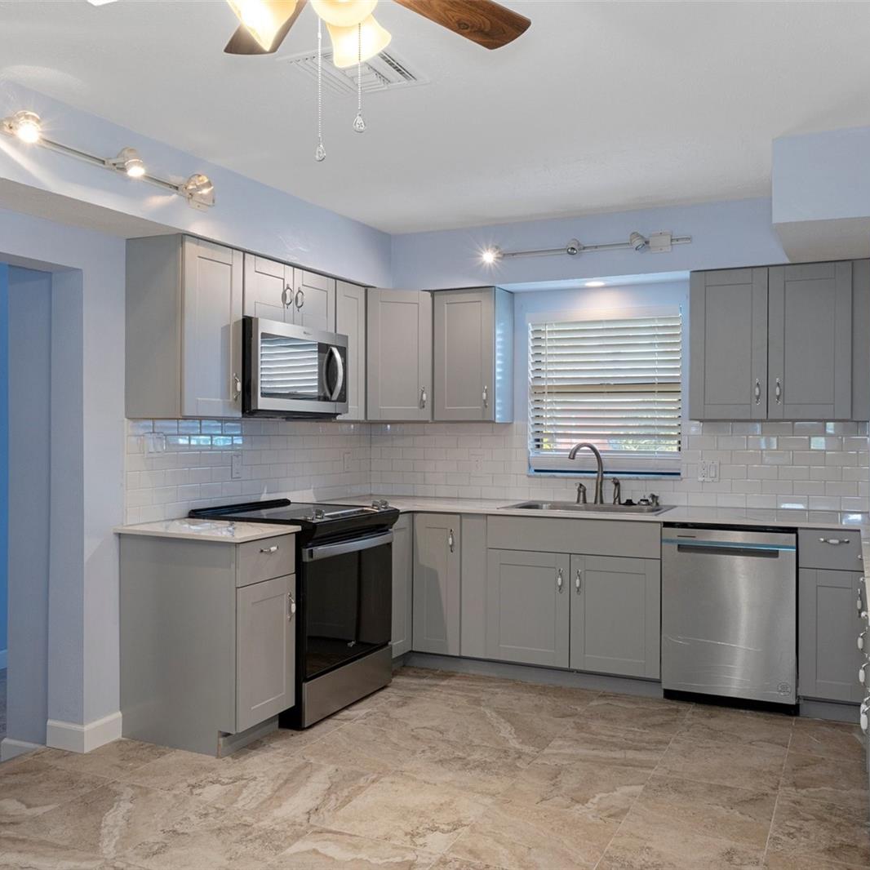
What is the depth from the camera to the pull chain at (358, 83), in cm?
143.0
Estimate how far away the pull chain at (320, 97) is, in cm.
150.0
